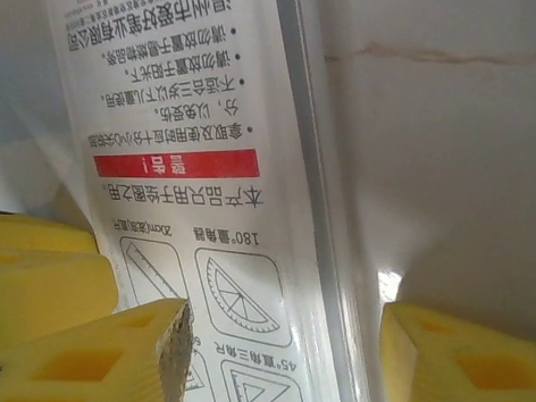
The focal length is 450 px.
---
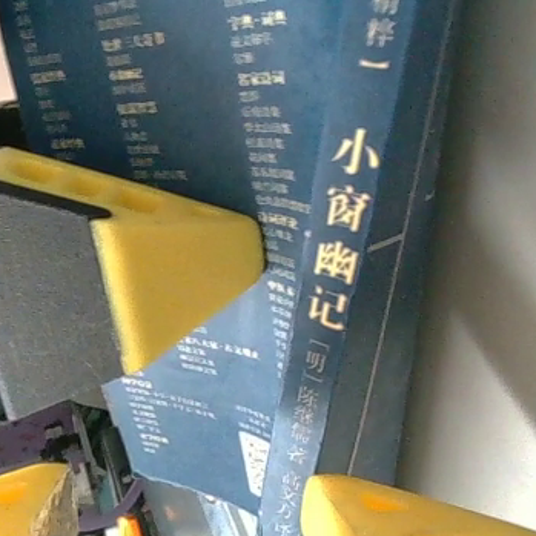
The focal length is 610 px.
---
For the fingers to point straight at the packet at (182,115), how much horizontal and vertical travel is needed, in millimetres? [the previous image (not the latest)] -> Pointing the fingers straight at the packet at (182,115) calls for a shift of 24 mm to the left and 36 mm up.
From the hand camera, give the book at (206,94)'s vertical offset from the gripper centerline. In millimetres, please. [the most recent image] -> According to the wrist camera, the book at (206,94) sits relative to the claw's center line at 51 mm up.
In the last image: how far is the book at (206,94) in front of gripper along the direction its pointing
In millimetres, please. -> Only counting the approach direction, the book at (206,94) is forward of the fingertip plane by 53 mm.
